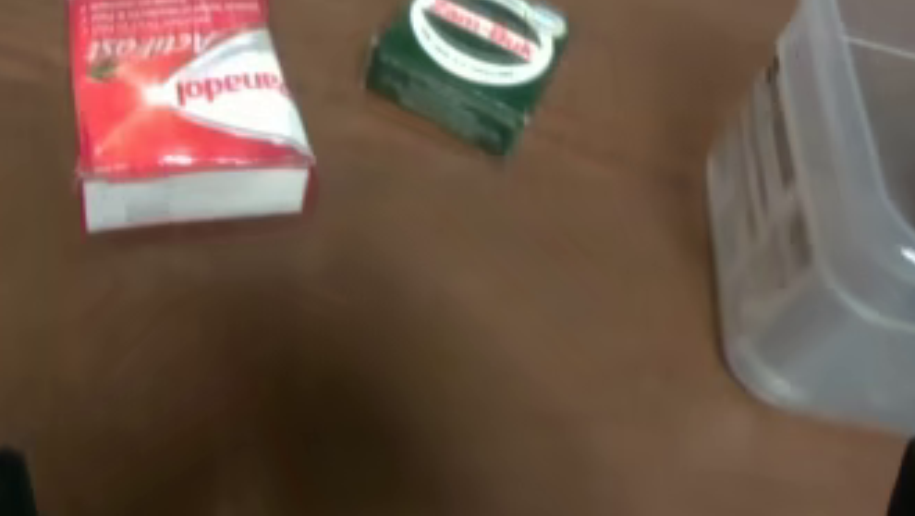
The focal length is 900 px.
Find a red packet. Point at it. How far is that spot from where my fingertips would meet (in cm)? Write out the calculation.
Where the fingertips would meet: at (433, 487), depth ≈ 9.5 cm
Red packet: at (192, 134), depth ≈ 26.9 cm
Forward = object depth - fingertip depth = 26.9 - 9.5 = 17.4 cm
Right of the fingertips ≈ -7.3 cm
Down from the fingertips ≈ -4.4 cm
Total distance = sqrt(forward^2 + right^2 + down^2) = sqrt(17.4^2 + (-7.3)^2 + (-4.4)^2) = 19.4 cm
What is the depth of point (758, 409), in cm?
29.5
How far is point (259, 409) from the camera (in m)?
0.26
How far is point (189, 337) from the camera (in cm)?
26.7
